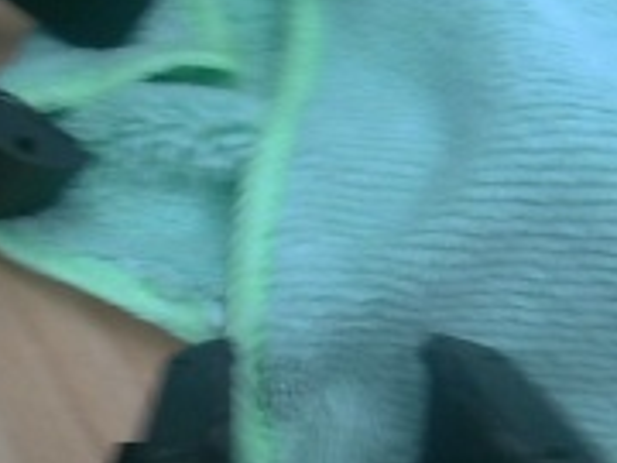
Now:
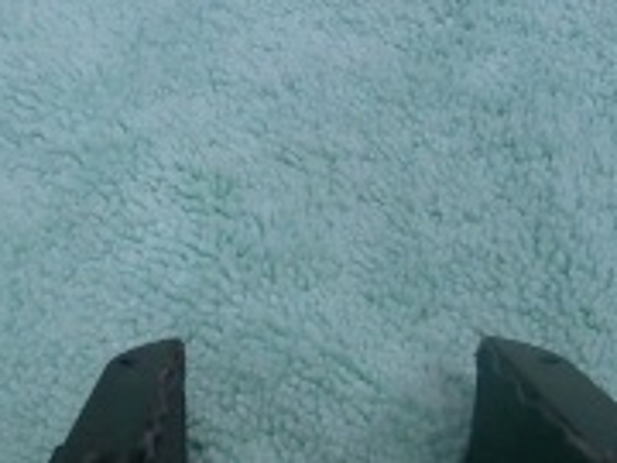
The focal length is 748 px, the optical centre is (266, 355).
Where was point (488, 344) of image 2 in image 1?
moved
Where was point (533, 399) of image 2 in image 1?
on the gripper
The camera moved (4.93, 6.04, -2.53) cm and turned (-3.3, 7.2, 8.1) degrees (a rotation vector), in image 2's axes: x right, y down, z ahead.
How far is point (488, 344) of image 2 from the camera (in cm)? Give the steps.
In image 1: it moved, so can't triangulate
Estimated depth ≈ 9.0 cm
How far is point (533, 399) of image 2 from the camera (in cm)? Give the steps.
In image 1: it moves with the camera, so can't triangulate
Estimated depth ≈ 7.8 cm
